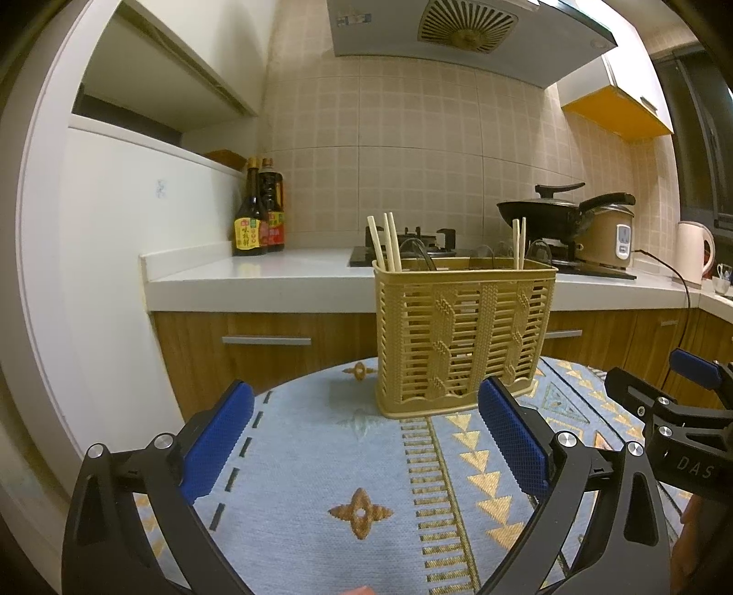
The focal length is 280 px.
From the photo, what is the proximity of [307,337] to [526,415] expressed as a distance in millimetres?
345

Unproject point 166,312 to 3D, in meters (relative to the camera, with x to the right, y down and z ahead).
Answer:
(-0.327, 0.014, 0.374)

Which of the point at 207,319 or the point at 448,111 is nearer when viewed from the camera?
the point at 207,319

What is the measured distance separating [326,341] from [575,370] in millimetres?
357

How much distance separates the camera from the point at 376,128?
2.695 ft

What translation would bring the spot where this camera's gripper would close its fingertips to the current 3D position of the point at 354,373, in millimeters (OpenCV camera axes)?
(-15, 51, 209)

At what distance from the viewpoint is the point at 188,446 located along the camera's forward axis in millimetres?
61

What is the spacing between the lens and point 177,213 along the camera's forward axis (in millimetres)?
440

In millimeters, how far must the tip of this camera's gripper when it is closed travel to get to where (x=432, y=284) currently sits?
113

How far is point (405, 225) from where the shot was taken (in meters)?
0.912

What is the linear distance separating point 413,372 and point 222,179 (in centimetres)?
68.3

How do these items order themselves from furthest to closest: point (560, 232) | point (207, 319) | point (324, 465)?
point (560, 232) → point (207, 319) → point (324, 465)

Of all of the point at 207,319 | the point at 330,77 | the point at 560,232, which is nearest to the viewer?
the point at 207,319

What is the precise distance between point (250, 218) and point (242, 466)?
60.5 cm

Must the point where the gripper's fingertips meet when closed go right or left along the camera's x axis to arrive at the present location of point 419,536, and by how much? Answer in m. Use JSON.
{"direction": "right", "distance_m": 0.034}

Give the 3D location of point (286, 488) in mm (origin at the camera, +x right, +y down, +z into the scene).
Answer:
(-61, 139, 173)

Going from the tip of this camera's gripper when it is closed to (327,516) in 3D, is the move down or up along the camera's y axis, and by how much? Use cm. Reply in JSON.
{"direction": "down", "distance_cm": 11.0}

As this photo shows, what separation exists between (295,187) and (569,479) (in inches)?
38.33

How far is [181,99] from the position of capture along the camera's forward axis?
0.513 metres

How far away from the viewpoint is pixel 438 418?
25.2cm

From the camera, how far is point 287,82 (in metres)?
0.755

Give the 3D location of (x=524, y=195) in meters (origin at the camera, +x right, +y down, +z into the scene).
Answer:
(0.589, -0.407, 0.884)

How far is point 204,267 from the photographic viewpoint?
492 millimetres

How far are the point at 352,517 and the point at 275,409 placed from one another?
0.490 ft

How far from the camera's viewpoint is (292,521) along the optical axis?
0.144 meters

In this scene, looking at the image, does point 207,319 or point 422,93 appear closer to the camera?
point 207,319

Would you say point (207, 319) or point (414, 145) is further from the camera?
point (414, 145)
